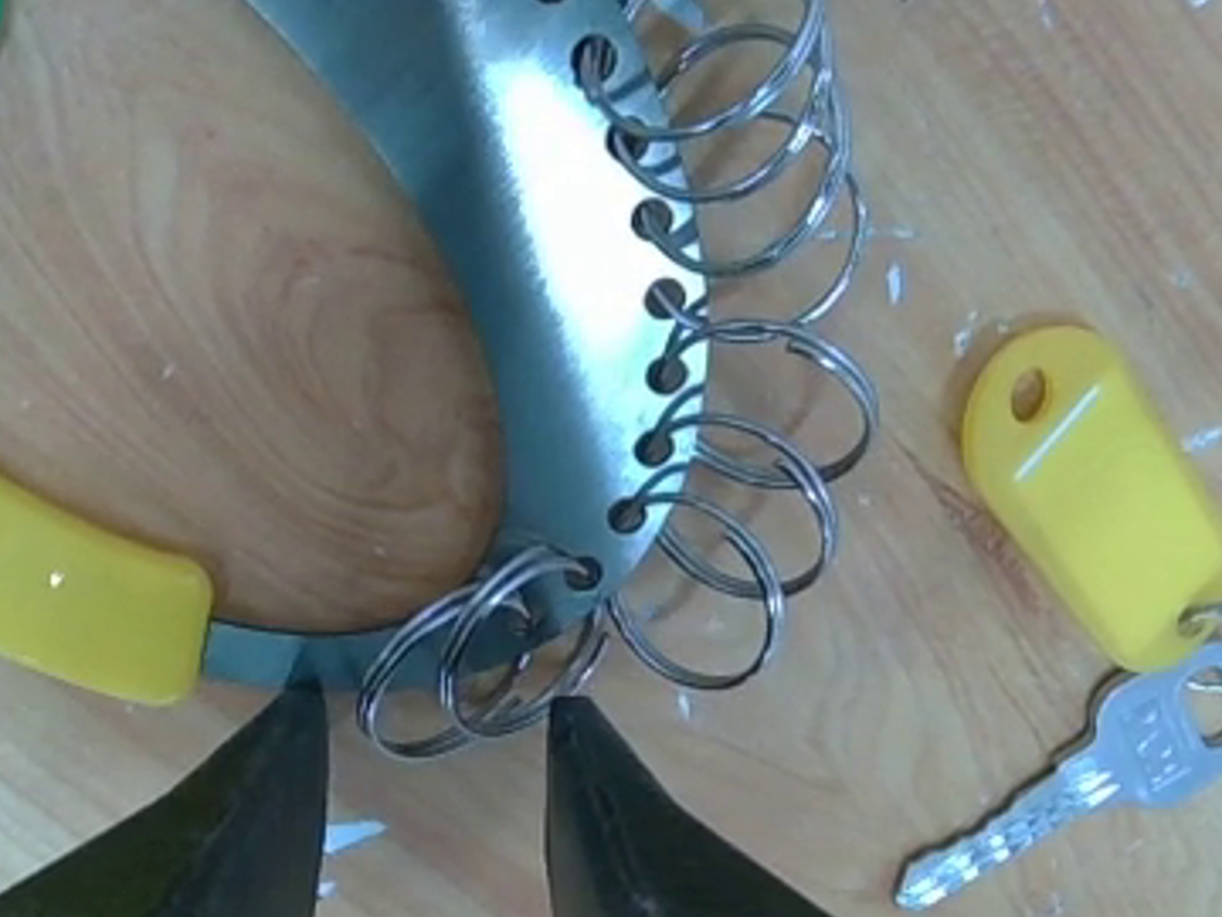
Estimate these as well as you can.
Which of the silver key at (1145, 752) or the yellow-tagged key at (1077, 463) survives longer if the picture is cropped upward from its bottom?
the yellow-tagged key
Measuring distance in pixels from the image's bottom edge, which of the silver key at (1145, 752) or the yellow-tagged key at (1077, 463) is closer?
the silver key
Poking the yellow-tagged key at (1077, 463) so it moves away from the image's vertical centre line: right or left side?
left
